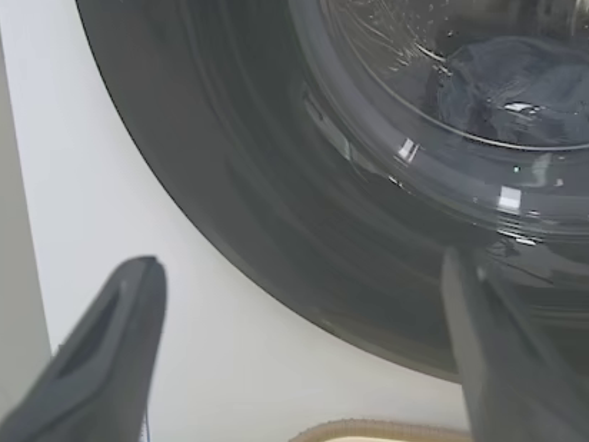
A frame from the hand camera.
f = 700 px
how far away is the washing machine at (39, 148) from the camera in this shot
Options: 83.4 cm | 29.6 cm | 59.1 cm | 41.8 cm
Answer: 41.8 cm
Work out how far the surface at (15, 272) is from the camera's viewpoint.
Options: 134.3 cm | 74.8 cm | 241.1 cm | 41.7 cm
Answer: 74.8 cm
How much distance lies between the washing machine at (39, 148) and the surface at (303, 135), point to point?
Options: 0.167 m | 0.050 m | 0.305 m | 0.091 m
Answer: 0.167 m
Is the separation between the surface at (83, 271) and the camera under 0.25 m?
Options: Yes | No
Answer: No
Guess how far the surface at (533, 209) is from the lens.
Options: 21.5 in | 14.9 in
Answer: 14.9 in
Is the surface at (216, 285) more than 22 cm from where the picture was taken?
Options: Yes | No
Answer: Yes
